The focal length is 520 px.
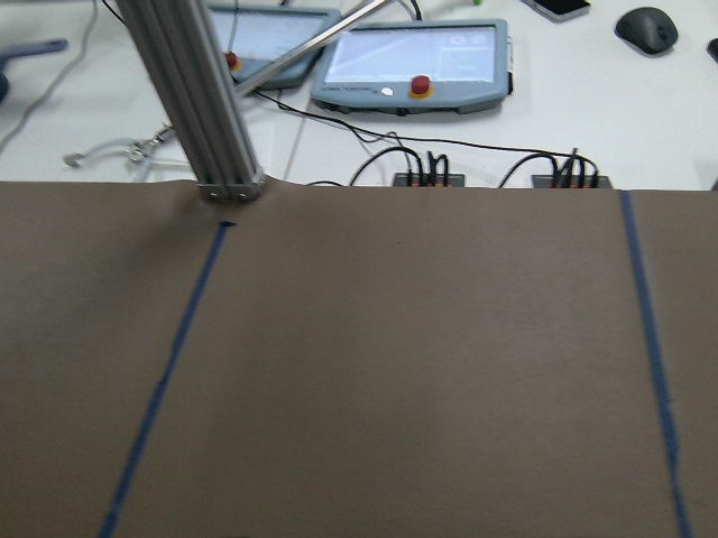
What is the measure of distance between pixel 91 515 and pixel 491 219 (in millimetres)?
421

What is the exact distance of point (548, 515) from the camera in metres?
0.350

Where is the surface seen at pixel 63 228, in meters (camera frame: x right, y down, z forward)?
(-0.324, -0.043, 0.565)

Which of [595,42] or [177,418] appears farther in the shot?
[595,42]

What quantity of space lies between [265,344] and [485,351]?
0.187 meters

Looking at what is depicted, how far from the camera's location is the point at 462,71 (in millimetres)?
798

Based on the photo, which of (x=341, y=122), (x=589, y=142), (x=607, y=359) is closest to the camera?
(x=607, y=359)

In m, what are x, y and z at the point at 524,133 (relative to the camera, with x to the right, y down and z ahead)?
(0.232, -0.189, 0.735)

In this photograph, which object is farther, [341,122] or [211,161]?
[341,122]

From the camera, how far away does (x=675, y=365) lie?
40.4 centimetres

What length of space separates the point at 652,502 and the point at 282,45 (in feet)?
2.758

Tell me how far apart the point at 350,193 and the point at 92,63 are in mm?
728

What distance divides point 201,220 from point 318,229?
0.128 metres

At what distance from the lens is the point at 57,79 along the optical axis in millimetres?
962

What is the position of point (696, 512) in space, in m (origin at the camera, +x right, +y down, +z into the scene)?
(0.223, 0.163, 0.342)

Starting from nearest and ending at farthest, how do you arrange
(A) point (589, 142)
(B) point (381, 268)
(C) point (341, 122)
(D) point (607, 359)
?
1. (D) point (607, 359)
2. (B) point (381, 268)
3. (A) point (589, 142)
4. (C) point (341, 122)

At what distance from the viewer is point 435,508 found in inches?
14.15

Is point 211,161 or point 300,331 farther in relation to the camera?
point 211,161

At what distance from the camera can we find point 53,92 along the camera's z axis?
3.070 feet

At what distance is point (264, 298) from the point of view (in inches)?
18.94

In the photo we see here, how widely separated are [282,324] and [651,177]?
51.0 cm

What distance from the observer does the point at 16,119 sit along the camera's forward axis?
895 millimetres

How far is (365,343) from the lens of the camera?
44.2 centimetres
